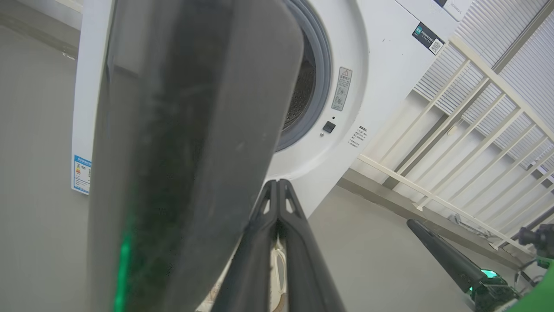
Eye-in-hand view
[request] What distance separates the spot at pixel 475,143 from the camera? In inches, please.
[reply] ~59.1 in.
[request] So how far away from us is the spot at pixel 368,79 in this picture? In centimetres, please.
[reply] ~41.2 cm.
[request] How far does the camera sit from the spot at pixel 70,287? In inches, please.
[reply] ~16.7 in.
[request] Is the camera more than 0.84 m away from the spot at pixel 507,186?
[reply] Yes.
